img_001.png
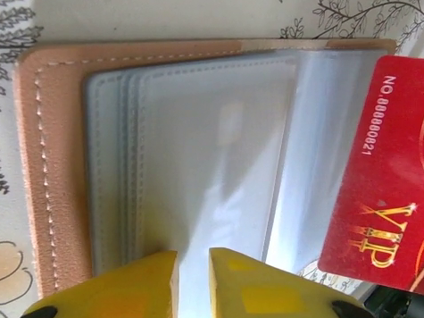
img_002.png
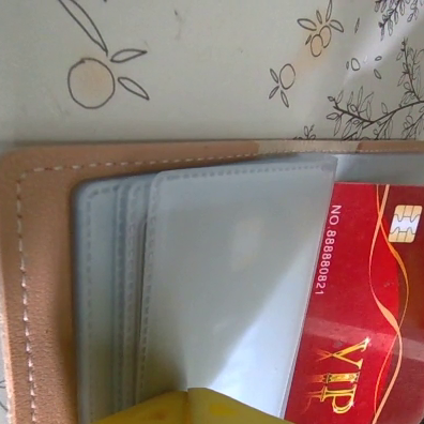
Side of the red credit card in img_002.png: right.
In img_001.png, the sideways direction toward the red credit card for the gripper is right.
